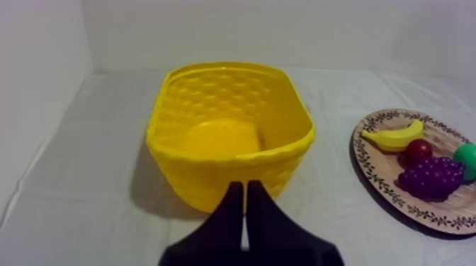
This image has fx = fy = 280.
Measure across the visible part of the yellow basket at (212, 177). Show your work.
Real span ≈ 19.1 cm
Edge pixels: (149, 149), (309, 115)
Apparent span = sqrt((309 - 149)^2 + (149 - 115)^2) = 164 px
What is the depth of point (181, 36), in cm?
64.8
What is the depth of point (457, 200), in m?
0.338
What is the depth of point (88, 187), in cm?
36.9
